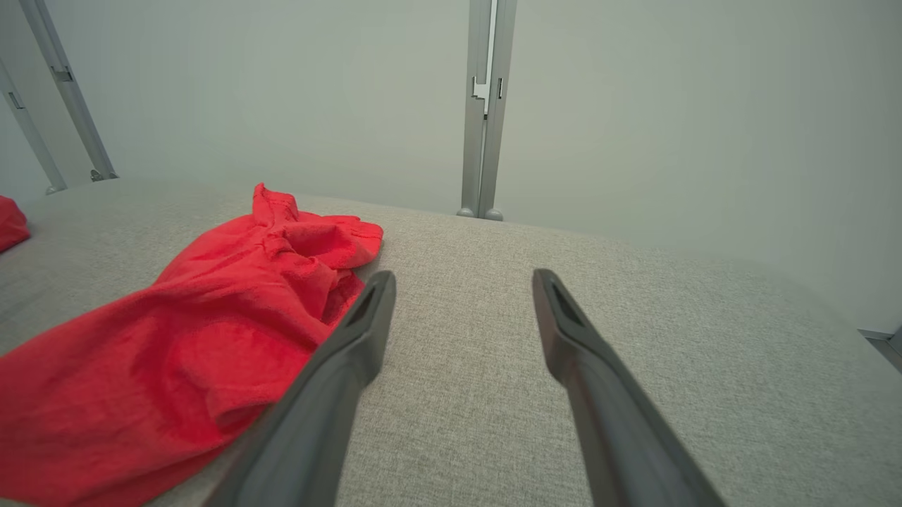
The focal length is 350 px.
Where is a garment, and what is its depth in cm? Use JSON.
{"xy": [245, 310], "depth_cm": 17.7}
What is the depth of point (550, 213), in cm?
70.2
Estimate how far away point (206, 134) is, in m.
0.750
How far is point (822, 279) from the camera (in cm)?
63.7
